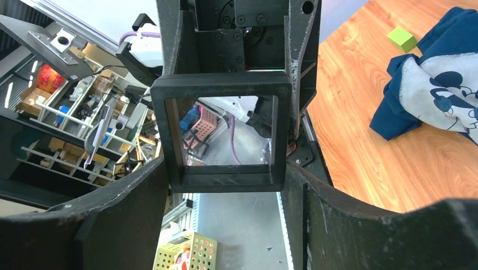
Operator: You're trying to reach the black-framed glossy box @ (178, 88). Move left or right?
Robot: Pretty sure it's left.
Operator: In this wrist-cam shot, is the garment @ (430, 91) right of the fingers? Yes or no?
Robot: yes
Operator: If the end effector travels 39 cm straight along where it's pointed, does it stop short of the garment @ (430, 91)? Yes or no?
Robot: no
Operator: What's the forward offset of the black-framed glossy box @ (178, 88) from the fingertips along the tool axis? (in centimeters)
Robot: Close to 0.8 cm.
